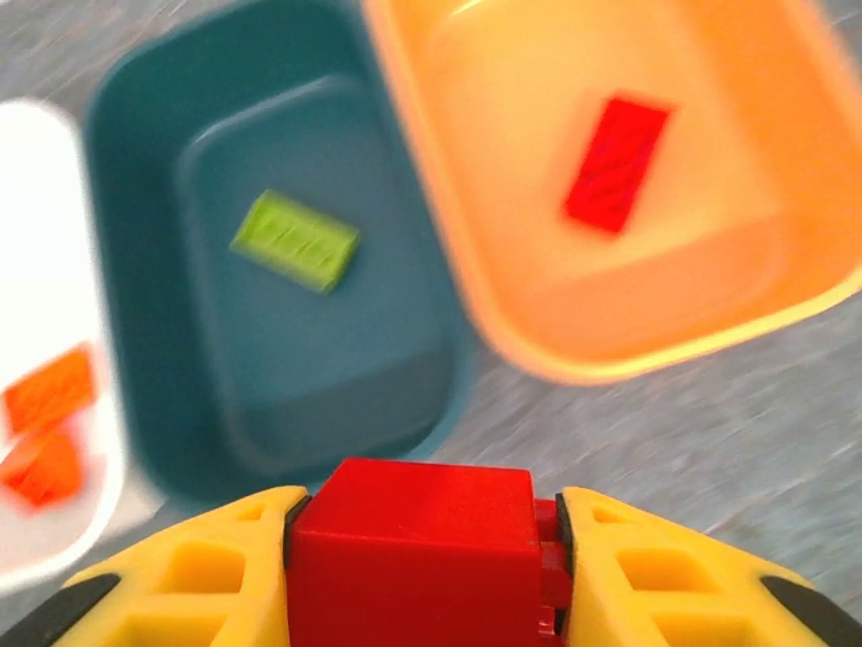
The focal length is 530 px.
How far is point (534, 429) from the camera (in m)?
0.264
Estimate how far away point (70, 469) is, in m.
0.297
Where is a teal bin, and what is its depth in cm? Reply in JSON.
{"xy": [337, 378], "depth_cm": 28.5}
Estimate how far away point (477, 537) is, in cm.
7.1
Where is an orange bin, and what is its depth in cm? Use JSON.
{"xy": [701, 270], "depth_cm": 25.7}
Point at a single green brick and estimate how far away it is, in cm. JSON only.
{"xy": [294, 240], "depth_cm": 29.3}
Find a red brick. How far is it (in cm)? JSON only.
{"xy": [411, 519], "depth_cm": 7.5}
